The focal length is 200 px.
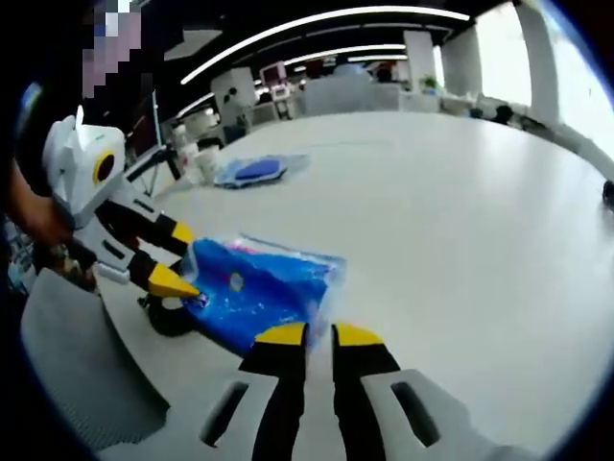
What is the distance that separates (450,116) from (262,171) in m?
0.909

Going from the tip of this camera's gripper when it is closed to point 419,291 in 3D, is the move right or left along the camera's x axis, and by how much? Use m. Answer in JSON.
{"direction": "right", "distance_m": 0.073}

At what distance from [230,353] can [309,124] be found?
0.885 m

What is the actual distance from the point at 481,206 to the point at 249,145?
764mm

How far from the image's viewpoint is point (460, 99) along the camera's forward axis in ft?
6.535

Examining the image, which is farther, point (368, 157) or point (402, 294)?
point (368, 157)

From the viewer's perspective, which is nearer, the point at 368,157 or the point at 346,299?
the point at 346,299

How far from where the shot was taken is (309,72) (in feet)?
8.520

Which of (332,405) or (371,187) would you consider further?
(371,187)

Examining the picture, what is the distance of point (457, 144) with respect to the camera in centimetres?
38.2

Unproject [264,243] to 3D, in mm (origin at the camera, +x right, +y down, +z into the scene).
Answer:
(-60, 11, 232)

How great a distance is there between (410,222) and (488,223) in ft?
0.351

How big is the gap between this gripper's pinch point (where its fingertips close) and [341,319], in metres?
0.021

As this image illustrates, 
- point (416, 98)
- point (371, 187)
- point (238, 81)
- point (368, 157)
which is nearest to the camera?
point (371, 187)

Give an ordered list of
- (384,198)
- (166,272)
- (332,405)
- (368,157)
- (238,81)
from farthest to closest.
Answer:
(238,81) → (368,157) → (384,198) → (166,272) → (332,405)

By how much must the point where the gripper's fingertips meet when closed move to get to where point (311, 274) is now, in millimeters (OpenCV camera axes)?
(-15, -25, 23)

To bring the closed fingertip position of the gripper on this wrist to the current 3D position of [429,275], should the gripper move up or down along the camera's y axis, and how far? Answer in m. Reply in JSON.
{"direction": "up", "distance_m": 0.019}

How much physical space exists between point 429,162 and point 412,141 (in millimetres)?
143

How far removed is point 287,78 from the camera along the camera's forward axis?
2.747 metres

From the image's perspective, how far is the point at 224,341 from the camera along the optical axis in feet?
0.459

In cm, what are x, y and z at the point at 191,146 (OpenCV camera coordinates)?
(-33.6, -23.5, 43.6)

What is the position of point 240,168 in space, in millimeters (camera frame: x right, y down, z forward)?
(-185, -159, 454)

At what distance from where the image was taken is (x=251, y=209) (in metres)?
0.300

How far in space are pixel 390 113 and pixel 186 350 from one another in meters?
1.025

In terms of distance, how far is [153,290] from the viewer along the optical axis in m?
0.119

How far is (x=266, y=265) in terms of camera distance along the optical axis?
152 mm

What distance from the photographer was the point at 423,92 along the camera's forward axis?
2.292 m
